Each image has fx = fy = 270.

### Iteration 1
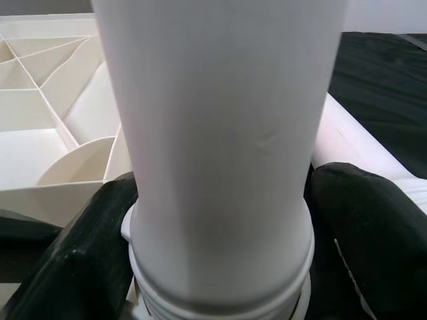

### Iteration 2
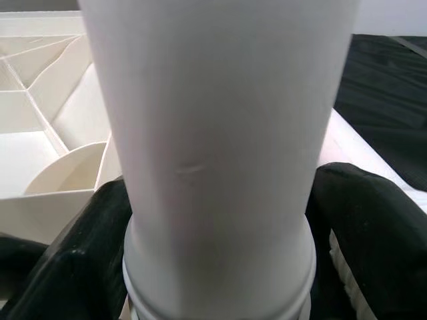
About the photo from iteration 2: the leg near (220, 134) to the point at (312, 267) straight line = 4.3 centimeters.
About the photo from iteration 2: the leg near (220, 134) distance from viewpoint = 5.6 centimeters.
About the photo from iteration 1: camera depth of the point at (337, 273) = 7.0 centimeters.
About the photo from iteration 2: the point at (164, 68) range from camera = 5.2 centimeters.
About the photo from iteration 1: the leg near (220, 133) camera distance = 5.6 centimeters.
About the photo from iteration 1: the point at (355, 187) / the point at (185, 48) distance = 5.5 centimeters.
